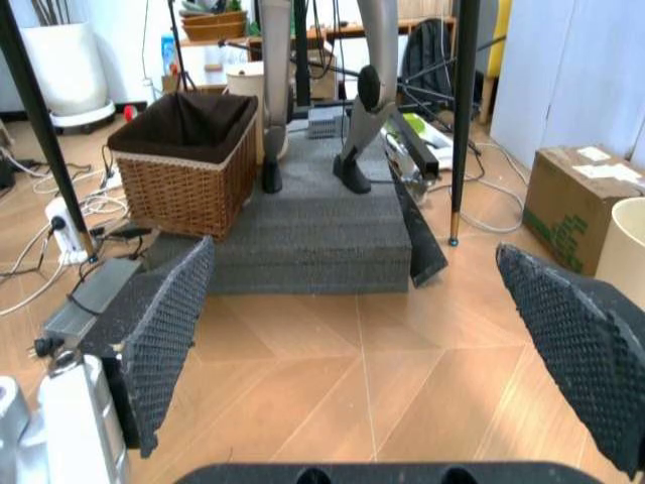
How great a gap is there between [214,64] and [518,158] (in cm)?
180.5

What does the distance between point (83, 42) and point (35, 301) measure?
1664 mm

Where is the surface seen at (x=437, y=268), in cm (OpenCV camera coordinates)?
(34.2, 5.8, 92.9)

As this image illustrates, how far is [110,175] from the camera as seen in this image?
5.317ft

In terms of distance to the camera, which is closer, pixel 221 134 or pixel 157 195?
pixel 157 195

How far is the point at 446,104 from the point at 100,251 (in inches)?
73.80

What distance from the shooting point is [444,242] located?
43.19 inches

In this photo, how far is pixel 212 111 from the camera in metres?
1.20

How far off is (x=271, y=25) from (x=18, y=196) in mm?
1524

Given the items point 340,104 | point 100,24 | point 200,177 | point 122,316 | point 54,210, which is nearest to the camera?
point 122,316

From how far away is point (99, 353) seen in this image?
0.07 meters

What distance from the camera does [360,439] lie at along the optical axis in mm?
643

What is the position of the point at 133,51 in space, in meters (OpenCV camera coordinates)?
(-1.350, -1.037, 2.352)

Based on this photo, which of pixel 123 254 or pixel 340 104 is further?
pixel 340 104

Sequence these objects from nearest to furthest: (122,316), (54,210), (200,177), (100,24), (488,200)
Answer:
(122,316), (200,177), (54,210), (488,200), (100,24)

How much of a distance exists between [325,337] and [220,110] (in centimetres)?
76.2

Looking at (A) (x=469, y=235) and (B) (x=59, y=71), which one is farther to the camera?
(B) (x=59, y=71)

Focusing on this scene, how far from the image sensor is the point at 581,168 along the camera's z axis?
0.96 meters

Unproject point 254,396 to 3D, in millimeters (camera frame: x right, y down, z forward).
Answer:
(-143, 259, 721)

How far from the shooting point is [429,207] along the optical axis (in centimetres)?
126.7

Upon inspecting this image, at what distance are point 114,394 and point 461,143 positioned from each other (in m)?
0.96

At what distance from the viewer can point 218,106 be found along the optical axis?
119.5cm

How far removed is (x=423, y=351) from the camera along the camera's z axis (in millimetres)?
785
